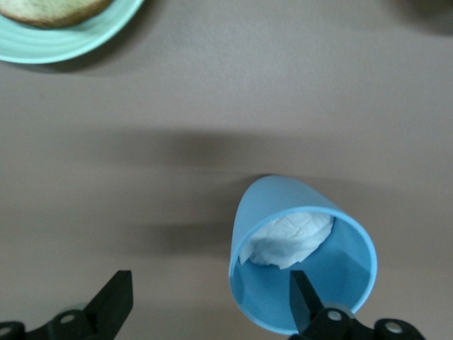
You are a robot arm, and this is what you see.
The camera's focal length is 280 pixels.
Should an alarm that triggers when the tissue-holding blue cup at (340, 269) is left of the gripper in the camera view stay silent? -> Yes
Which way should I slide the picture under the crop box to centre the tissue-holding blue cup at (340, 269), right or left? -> Left
